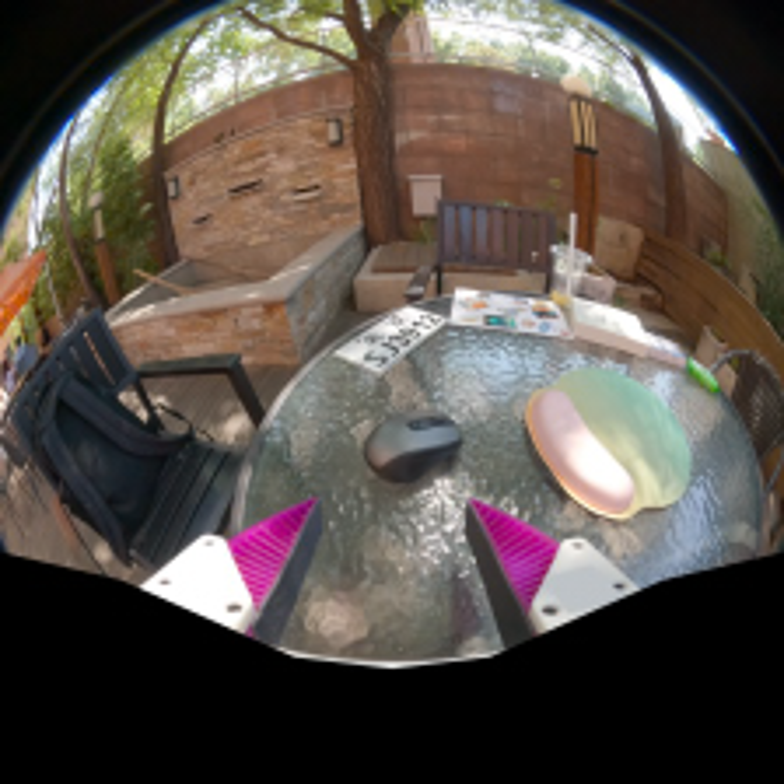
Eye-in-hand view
Euclidean distance the license plate at (386,337) to the dark grey computer mouse at (414,446) ... 23.2 cm
the dark grey computer mouse depth value ... 25.5 cm
distance from camera to the license plate ... 44.8 cm
the dark grey computer mouse width, estimated ... 8.1 cm
